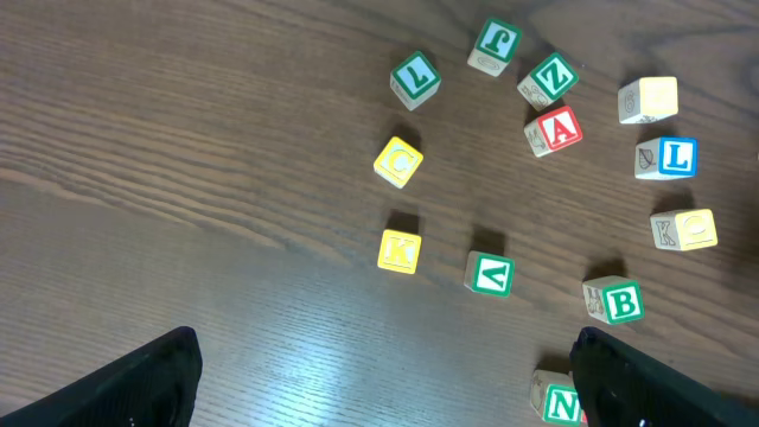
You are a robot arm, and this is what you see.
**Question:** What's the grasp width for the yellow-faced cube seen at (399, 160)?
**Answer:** about 3.0 cm

